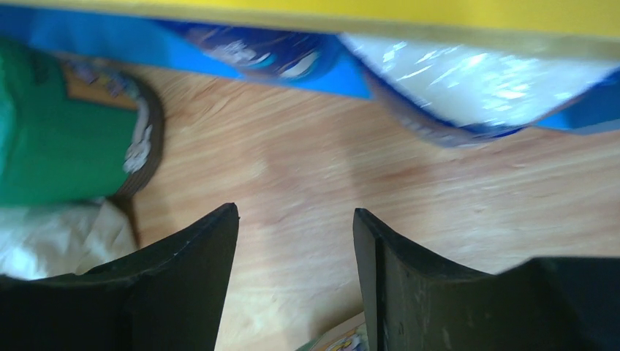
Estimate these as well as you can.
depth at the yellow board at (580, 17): 7.4 centimetres
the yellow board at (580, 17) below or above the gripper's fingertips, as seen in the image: above
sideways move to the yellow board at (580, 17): right by 7.1 centimetres
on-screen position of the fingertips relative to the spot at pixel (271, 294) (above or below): above
